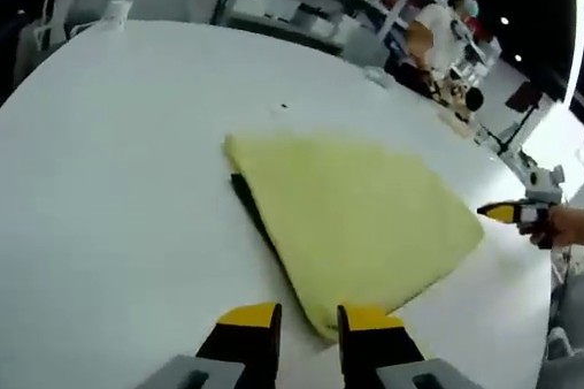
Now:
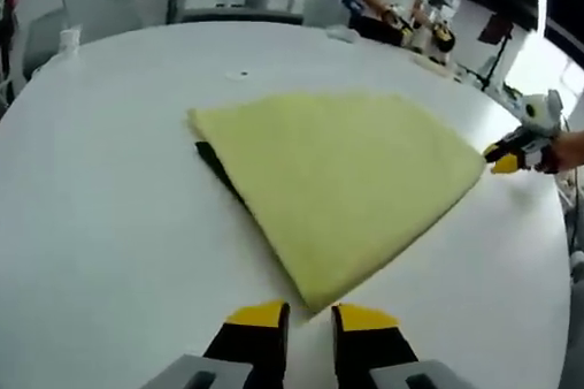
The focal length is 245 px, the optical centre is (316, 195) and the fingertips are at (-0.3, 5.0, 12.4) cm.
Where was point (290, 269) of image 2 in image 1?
[302, 301]
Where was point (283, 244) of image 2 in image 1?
[299, 280]
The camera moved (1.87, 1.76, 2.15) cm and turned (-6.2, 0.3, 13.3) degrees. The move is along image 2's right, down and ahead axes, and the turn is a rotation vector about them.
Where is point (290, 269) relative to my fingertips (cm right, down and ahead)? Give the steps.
In image 1: (302, 301)
Lens distortion: small
Corrected for the turn = (302, 301) rotated by (6.2, -0.3, -13.3) degrees = (322, 272)
Disparity in x = 322 − 290 = 32 px
Pixels from centre = 322 − 316 = 6 px
Depth = (focal length × move right − pixels from centre × move ahead) ÷ disparity = (245 × 1.87 − 6 × 2.15) ÷ 32 = (458.15 − 12.9) ÷ 32 = 445.25 ÷ 32 = 13.9 cm
Right of the camera ≈ -1.5 cm
Down from the camera ≈ 4.4 cm
From the fingertips = (right, down, depth) − fingertips = (-1.5, 4.4, 13.9) − (-0.3, 5.0, 12.4) = (-1.2, -0.6, 1.5) cm
Is that point where the fingertips would close? maybe
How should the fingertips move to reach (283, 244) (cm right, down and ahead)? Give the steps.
In image 1: (299, 280)
Lens distortion: small
Corrected for the turn = (299, 280) rotated by (6.2, -0.3, -13.3) degrees = (315, 253)
Disparity in x = 315 − 283 = 32 px
Pixels from centre = 315 − 316 = -1 px
Depth = (focal length × move right − pixels from centre × move ahead) ÷ disparity = (245 × 1.87 − (-1) × 2.15) ÷ 32 = (458.15 − (-2.15)) ÷ 32 = 460.3 ÷ 32 = 14.4 cm
Right of the camera = (x − centre x) × depth ÷ focal length = (283 − 316) × 14.4 ÷ 245 = -1.9 cm
Down from the camera = (y − centre y) × depth ÷ focal length = (244 − 195) × 14.4 ÷ 245 = 2.9 cm
From the fingertips = (right, down, depth) − fingertips = (-1.9, 2.9, 14.4) − (-0.3, 5.0, 12.4) = (-1.6, -2.1, 2.0) cm
Is that point where the fingertips would close? no
